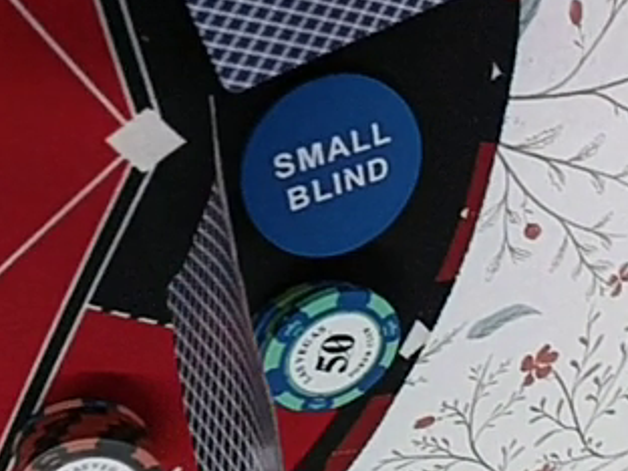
Input: please estimate depth for the spot at (17, 367)
[A] 0.251 m
[B] 0.104 m
[C] 0.162 m
[D] 0.067 m
Output: C
Input: please estimate depth for the spot at (417, 55)
[A] 0.166 m
[B] 0.300 m
Output: A
Input: please estimate depth for the spot at (158, 467)
[A] 0.173 m
[B] 1.513 m
[C] 0.734 m
[D] 0.356 m
Output: A
Input: please estimate depth for the spot at (274, 15)
[A] 0.245 m
[B] 0.143 m
[C] 0.421 m
[D] 0.083 m
Output: B
Input: please estimate depth for the spot at (242, 65)
[A] 0.143 m
[B] 0.682 m
[C] 0.312 m
[D] 0.065 m
Output: A
Input: please estimate depth for the spot at (447, 151)
[A] 0.183 m
[B] 0.089 m
[C] 0.043 m
Output: A
Input: How far into the scene is the spot at (284, 184), counting from the camera?
[A] 0.109 m
[B] 0.249 m
[C] 0.164 m
[D] 0.376 m
Output: C
Input: What is the true 3D distance from the spot at (447, 151) to the spot at (417, 55)?
[A] 0.064 m
[B] 0.301 m
[C] 0.139 m
[D] 0.030 m
Output: D
